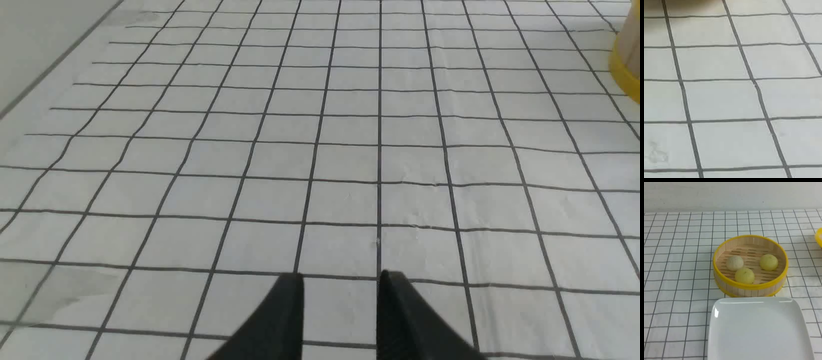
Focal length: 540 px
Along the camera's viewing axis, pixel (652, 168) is 288 millimeters out.
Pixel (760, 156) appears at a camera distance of 306 millimeters.
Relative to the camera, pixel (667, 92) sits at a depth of 340 millimeters.
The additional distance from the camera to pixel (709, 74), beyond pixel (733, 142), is 48 millimeters.
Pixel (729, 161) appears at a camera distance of 300 millimeters.
